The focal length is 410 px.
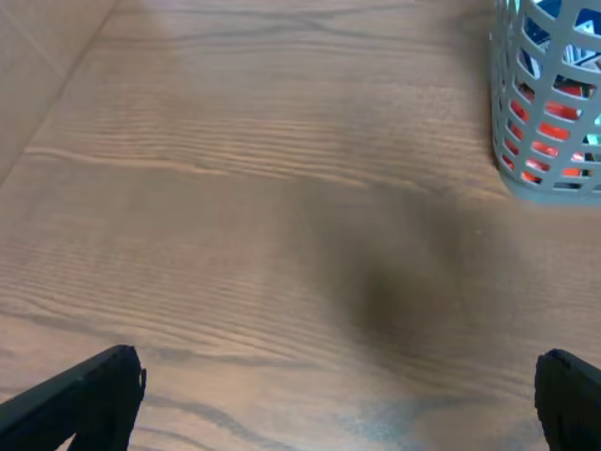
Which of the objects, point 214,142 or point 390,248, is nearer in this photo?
point 390,248

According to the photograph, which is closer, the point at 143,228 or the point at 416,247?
the point at 416,247

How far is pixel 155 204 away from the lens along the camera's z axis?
465mm

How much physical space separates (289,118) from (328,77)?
0.249 ft

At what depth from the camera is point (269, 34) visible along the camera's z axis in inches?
22.03

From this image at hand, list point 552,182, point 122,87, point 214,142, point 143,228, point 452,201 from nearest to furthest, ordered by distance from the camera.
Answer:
point 552,182, point 452,201, point 143,228, point 214,142, point 122,87

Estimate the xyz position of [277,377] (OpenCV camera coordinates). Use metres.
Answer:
(-0.019, 0.131, 0.352)

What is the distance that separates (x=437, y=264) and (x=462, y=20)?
1.096 feet

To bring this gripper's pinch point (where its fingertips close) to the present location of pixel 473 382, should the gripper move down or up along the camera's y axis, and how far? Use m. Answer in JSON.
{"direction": "down", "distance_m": 0.092}

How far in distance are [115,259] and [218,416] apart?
0.656ft

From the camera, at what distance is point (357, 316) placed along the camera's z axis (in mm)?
359

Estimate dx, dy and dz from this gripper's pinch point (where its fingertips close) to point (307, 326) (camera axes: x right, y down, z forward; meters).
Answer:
(-0.001, 0.056, 0.271)

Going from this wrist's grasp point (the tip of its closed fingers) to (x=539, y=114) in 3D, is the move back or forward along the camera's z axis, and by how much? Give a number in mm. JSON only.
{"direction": "forward", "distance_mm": 175}

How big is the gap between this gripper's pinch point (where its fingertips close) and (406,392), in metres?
0.261

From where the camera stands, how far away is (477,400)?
308mm

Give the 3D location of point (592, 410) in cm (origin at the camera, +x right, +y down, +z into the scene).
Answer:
(5.4, 3.4, 7.0)

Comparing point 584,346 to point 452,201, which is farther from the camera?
point 452,201

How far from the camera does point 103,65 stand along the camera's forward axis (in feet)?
1.974

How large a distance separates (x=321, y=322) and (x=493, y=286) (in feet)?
0.511

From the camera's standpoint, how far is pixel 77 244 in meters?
0.464

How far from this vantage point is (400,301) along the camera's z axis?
14.03 inches

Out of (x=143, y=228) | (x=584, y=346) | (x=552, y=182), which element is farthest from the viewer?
(x=143, y=228)

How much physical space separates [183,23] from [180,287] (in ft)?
1.356

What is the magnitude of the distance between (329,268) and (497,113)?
0.695 feet

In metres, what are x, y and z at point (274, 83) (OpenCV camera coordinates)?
(-0.031, -0.178, 0.514)

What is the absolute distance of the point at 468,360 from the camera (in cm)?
32.2

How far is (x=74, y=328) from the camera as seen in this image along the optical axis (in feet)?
1.372
